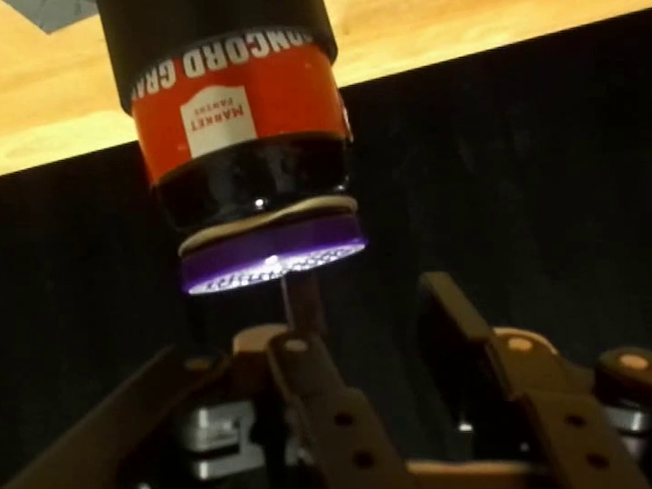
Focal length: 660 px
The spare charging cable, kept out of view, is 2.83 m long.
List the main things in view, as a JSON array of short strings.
["jar", "purple lid", "tan rubber band", "gripper fingers"]

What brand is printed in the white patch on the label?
The white patch reads Market Pantry.

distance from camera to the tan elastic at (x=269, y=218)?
0.202 m or so.

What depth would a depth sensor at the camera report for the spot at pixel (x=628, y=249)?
Depth: 0.743 m.

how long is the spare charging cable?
The spare charging cable is 2.83 m long.

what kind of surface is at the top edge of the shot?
Light, yellowish wood-look surface

